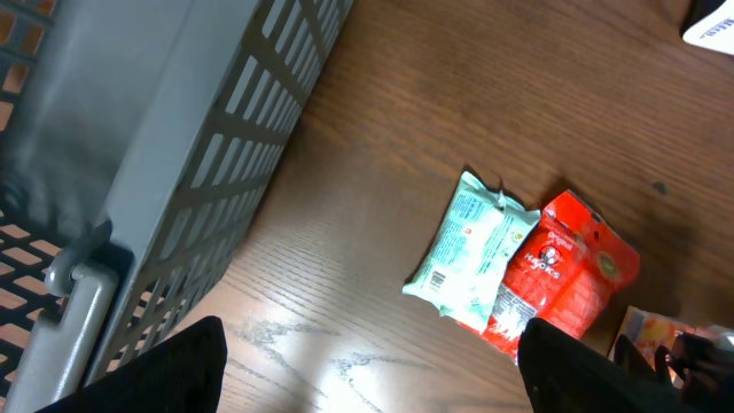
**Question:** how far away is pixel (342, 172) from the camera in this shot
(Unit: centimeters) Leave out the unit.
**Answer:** 37.0

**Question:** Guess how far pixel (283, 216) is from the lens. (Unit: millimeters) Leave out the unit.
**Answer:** 376

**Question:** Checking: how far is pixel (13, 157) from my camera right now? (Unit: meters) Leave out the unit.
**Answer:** 0.342

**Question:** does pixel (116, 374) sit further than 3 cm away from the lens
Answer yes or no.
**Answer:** Yes.

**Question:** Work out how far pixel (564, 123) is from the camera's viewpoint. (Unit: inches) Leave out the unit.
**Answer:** 14.2

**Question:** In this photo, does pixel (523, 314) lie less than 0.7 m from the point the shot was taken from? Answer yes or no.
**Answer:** Yes.

